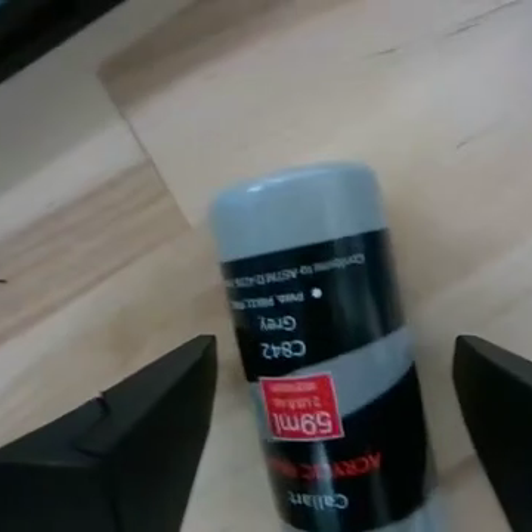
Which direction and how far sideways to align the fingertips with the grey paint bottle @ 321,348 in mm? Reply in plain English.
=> The off-center distance of the grey paint bottle @ 321,348 from the gripper centerline is 6 mm to the left.
